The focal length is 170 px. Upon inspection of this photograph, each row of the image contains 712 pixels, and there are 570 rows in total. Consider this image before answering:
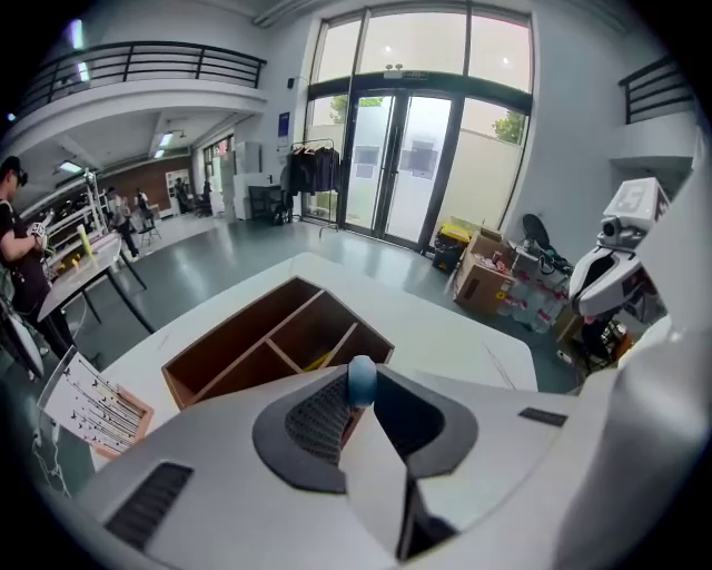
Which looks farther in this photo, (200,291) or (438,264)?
(438,264)

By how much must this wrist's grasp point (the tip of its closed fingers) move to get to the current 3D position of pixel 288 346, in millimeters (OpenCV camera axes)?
(-90, 21, 73)

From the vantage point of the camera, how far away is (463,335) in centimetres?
32.1

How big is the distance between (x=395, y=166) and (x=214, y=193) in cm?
495.7

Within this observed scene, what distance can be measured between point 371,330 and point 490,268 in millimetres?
1777

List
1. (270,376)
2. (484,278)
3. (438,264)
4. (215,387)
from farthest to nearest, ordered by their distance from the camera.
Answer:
1. (438,264)
2. (484,278)
3. (270,376)
4. (215,387)

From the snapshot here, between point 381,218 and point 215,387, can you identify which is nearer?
point 215,387

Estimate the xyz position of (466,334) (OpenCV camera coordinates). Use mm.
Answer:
(237, 112, 323)

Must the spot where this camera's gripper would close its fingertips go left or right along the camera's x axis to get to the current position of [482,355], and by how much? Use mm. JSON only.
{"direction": "right", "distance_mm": 241}

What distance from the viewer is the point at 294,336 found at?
18.7 centimetres

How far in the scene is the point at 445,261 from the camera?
7.293 ft

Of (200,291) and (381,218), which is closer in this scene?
(200,291)

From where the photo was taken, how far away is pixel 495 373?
0.244 m

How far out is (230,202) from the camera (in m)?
3.185

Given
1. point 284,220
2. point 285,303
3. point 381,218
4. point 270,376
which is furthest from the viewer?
point 284,220

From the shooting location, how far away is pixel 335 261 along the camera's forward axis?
2181 millimetres

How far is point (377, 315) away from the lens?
34.7 cm

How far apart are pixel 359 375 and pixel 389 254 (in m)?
2.508

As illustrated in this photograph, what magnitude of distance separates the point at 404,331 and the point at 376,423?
0.177 meters

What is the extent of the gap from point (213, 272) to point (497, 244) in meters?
3.409

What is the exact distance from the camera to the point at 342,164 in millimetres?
2475

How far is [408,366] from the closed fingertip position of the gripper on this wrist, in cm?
18.5

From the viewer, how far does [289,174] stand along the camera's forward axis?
7.890 feet

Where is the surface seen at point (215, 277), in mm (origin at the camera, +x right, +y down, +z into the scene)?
(-1715, -67, 1668)

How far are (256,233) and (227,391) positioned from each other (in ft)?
10.723

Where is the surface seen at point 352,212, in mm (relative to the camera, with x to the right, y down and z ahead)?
(-112, -1297, 2924)

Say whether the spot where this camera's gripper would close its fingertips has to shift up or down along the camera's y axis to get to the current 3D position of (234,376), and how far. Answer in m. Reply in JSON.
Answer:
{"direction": "down", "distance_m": 0.030}
